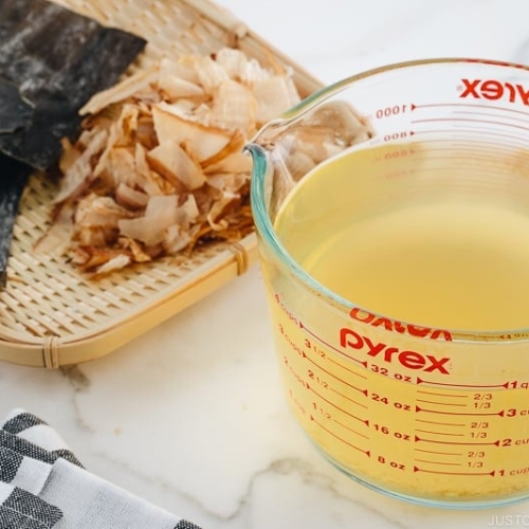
When you look at this photo, can you tell me which of the two, the surface at <46, 399> or the surface at <365, 346>, is positioned farther away from the camera that took it? Format: JSON
Answer:
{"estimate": "surface at <46, 399>"}
Where along the depth axis is the pyrex logo text seen at <393, 353>, counting from the camera in centimeters? Roughly is fine. Format: JSON
Answer:
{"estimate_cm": 58}
Could you estimate how far the red measurement marking seen at <460, 385> is from the camera in centimeters? Roughly is fine. Format: JSON
Answer:
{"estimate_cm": 58}
Is distance camera to the surface at <207, 339> smaller than 30 cm? Format: JSON
Answer:
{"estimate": false}
Kindly provide the distance between the red measurement marking seen at <460, 385> and the pyrex logo text seen at <393, 353>. Give it in centimeters. Roughly is fine. Format: JSON
Answer:
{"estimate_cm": 3}
